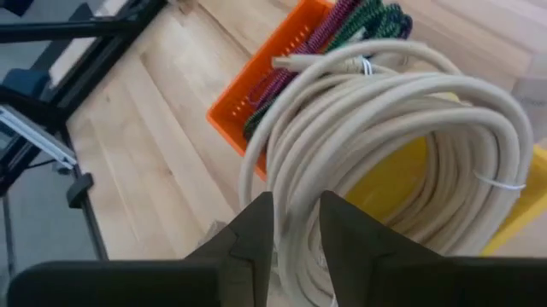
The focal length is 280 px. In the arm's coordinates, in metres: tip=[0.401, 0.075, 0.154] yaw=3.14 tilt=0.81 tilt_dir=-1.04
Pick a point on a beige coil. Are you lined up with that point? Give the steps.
Beige coil: pixel (298, 184)
Going straight down, the gripper lands at: (297, 202)
Gap right in the picture ≈ 0.001 m
Gap up in the picture ≈ 0.007 m
Picture right, in the arm's axes = (cos(yaw), sin(yaw)) = (cos(3.14), sin(3.14)) = (-1.000, 0.002)
Picture up, in the arm's axes = (-sin(yaw), cos(yaw)) = (-0.002, -1.000)
Move = gap right × picture right + gap up × picture up = 0.001 × (-1.000, 0.002) + 0.007 × (-0.002, -1.000) = (-0.001, -0.007) m
New position = tip + move = (0.401, 0.075) + (-0.001, -0.007) = (0.400, 0.068) m
Distance to move = √((-0.001)² + (-0.007)²) = 0.007 m
Lined up (within 0.02 m)? 0.007 < 0.02, so yes
